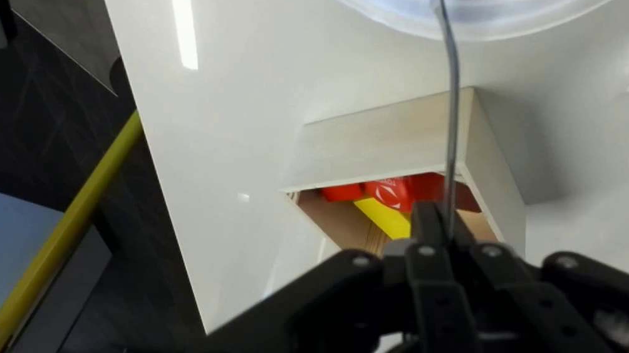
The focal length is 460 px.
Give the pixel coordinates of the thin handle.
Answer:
[453,97]

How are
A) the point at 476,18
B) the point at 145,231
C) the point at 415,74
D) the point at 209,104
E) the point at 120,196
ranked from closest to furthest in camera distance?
the point at 476,18
the point at 415,74
the point at 209,104
the point at 120,196
the point at 145,231

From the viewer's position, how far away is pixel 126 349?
615.9 cm

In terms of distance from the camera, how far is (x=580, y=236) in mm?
368

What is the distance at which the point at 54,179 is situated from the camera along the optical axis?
277.7cm

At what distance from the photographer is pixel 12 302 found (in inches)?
53.34

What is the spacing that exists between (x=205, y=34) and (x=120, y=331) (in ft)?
19.576

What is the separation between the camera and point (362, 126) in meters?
0.306

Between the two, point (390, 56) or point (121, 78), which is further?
point (121, 78)

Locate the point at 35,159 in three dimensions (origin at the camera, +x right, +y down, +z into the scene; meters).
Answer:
(-1.515, -0.094, 2.628)

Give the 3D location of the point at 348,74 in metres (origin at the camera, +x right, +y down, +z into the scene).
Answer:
(0.022, -0.066, 0.297)

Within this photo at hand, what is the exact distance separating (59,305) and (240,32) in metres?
3.328

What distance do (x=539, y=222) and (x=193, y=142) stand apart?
0.991ft

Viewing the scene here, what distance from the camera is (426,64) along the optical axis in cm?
27.2

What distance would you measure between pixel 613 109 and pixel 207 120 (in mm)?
288

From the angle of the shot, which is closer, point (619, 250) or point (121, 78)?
point (619, 250)

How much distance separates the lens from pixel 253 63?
31.4 cm

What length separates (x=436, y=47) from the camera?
0.260m
